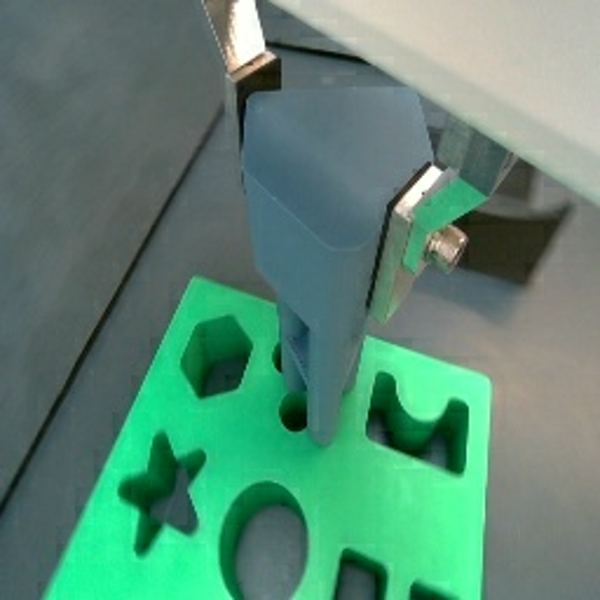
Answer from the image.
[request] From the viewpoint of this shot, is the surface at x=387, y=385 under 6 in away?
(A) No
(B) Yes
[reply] (A)
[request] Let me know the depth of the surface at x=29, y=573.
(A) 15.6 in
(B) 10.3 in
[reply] (B)
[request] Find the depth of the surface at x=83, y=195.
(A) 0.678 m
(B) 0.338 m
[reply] (B)
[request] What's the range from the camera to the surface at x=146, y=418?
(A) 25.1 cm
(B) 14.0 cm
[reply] (A)
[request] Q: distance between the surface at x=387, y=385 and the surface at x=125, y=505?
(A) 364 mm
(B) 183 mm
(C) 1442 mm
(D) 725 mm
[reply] (B)
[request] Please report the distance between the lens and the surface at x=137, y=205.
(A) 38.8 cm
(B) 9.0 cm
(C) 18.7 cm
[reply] (A)
